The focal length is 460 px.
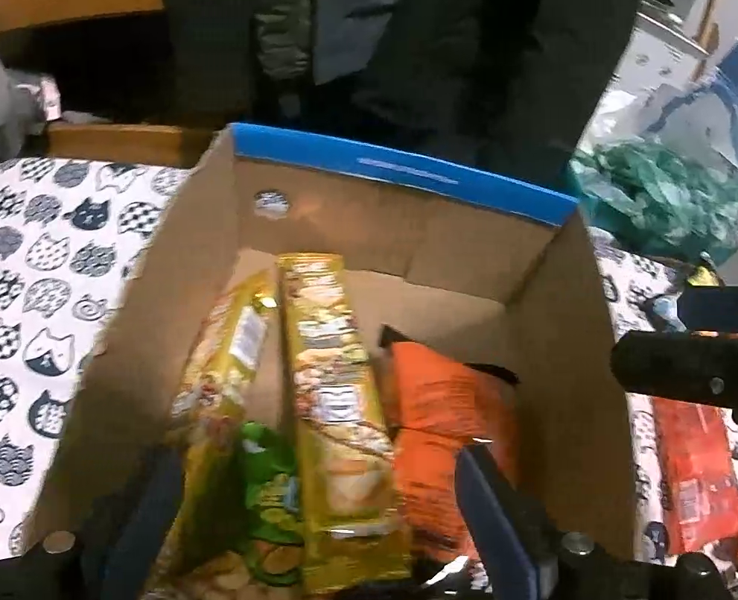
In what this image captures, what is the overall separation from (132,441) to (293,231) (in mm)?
185

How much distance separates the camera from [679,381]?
10.0cm

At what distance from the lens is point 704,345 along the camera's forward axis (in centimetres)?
9.7

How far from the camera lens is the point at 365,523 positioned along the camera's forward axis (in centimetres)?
16.4

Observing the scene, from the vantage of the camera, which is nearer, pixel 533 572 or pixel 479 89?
pixel 533 572

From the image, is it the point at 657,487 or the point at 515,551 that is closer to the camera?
the point at 515,551

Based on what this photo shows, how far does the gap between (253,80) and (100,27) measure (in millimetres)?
370

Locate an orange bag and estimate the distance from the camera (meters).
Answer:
[439,431], 0.213 meters

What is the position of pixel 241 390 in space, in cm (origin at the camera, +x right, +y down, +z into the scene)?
(-6.9, 4.9, 23.7)

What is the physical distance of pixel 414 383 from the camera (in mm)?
229

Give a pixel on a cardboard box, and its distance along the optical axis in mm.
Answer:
[417,244], 316 mm

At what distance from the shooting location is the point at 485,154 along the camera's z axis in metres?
0.468

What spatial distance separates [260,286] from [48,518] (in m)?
0.189

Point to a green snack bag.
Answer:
(246, 572)

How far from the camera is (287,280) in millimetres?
293

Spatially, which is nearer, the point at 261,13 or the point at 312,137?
the point at 312,137

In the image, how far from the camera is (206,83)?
0.483 metres

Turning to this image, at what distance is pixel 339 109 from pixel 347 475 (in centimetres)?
49.7

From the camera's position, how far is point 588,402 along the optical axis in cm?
21.2

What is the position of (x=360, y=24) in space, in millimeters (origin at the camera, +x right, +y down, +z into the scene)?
(-2, -321, 463)
